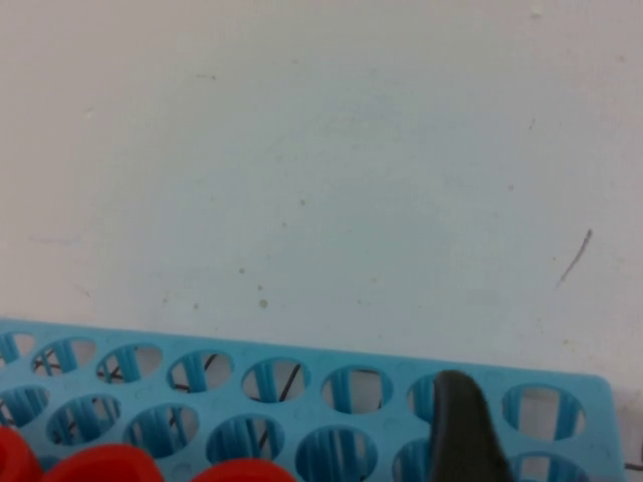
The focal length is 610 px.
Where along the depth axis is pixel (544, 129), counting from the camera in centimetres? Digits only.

20.9

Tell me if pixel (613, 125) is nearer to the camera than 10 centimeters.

No.

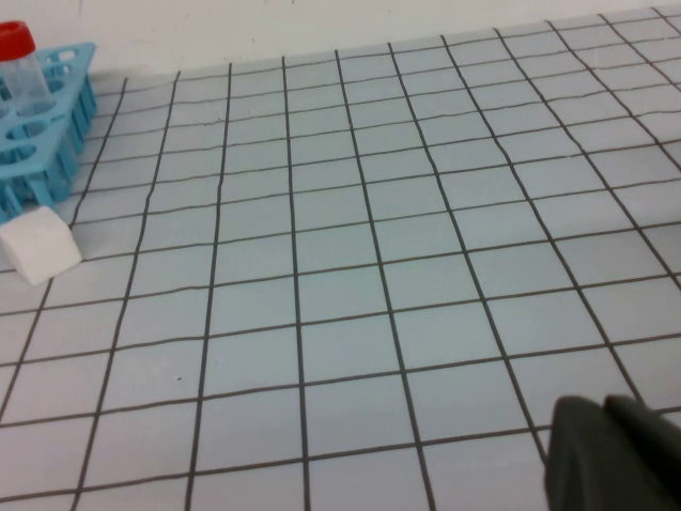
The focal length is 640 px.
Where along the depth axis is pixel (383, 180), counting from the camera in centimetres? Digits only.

42.4

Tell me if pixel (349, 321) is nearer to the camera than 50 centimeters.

Yes.

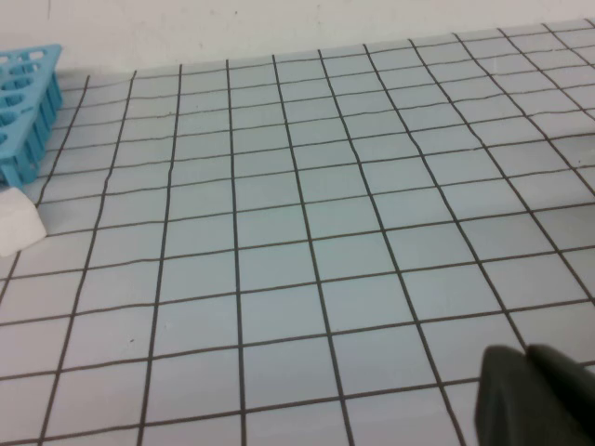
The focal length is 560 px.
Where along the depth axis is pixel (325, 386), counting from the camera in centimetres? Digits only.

27.8

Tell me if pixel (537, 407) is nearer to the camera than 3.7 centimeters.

No.

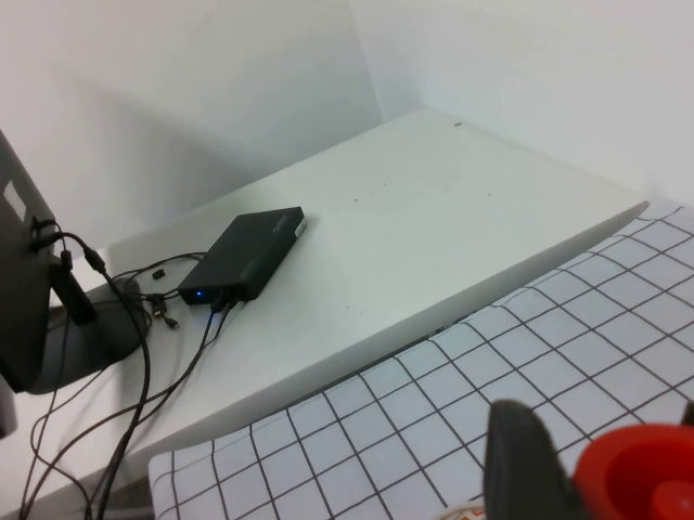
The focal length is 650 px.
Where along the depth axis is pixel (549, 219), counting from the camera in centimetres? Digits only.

73.7

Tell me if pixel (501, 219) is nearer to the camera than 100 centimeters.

Yes.

